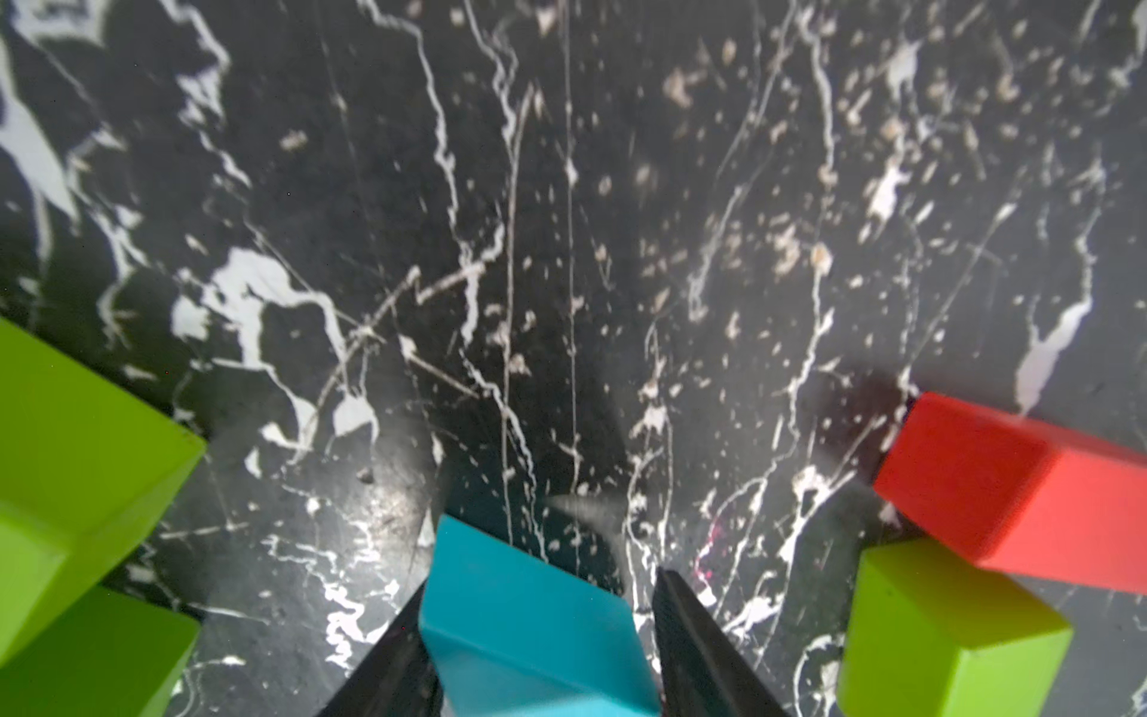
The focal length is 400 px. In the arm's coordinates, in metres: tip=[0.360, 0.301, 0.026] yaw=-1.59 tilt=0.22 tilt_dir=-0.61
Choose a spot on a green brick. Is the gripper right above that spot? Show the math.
Green brick: at (957, 646)
Spot straight below the gripper: (559, 568)
Gap right in the picture: about 0.091 m
Gap up in the picture: about -0.009 m
Picture right, in the arm's axes = (cos(yaw), sin(yaw)) = (cos(-1.59), sin(-1.59)) = (-0.019, -1.000)
Picture up, in the arm's axes = (-sin(yaw), cos(yaw)) = (1.000, -0.019)
Move = gap right * picture right + gap up * picture up = 0.091 * (-0.019, -1.000) + (-0.009) * (1.000, -0.019) = (-0.011, -0.091) m
Target = tip + move = (0.360, 0.301) + (-0.011, -0.091) = (0.349, 0.210) m
Distance to move = sqrt((-0.011)^2 + (-0.091)^2) = 0.092 m
Lined up (within 0.02 m)? 0.092 >= 0.02, so no
